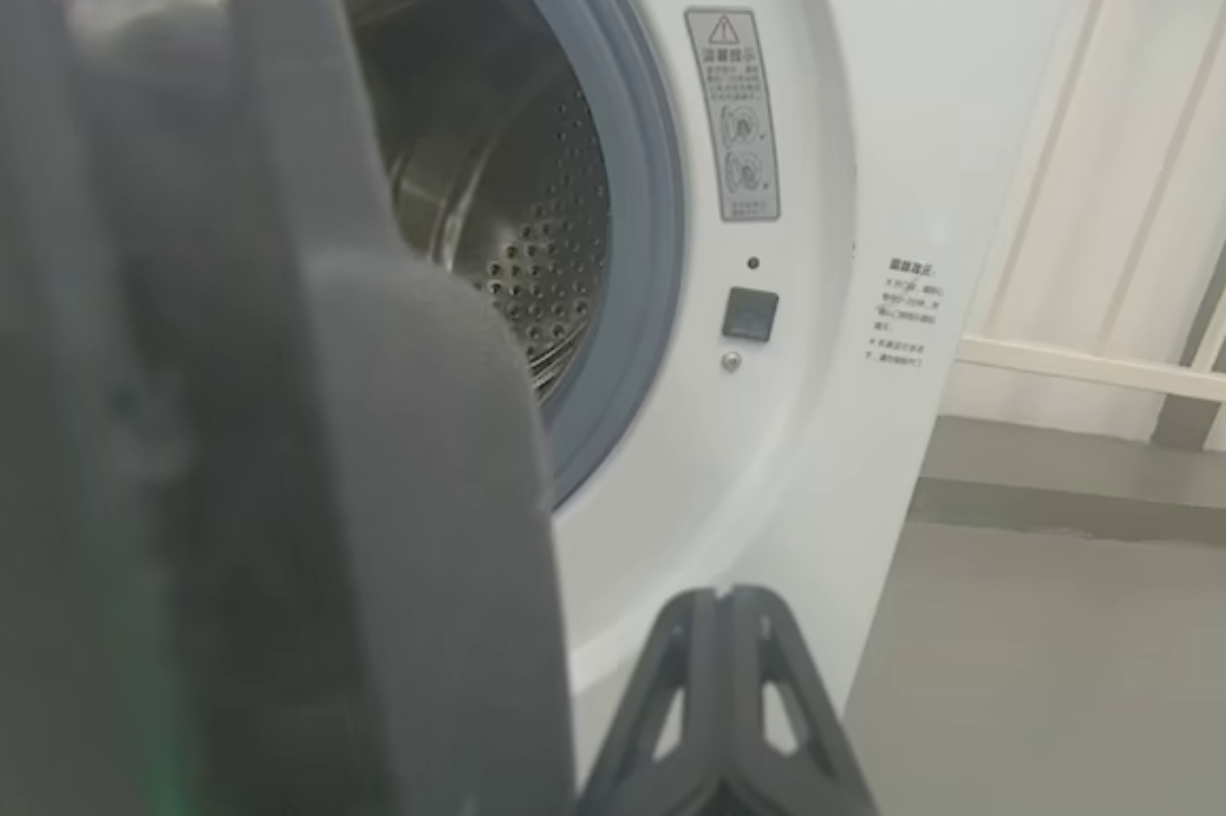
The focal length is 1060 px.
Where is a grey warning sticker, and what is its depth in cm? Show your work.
Position in the image: (720, 26)
Edges: (719, 8), (755, 219)
Size in the image = √((755 - 719)² + (219 - 8)²) = 214 px
True size ≈ 8.1 cm
Depth = focal length · true size / size in the image = 1060 · 8.1 / 214 = 40.1 cm
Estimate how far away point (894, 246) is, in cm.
43.2
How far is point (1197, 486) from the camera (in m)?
1.515
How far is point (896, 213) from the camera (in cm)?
42.6
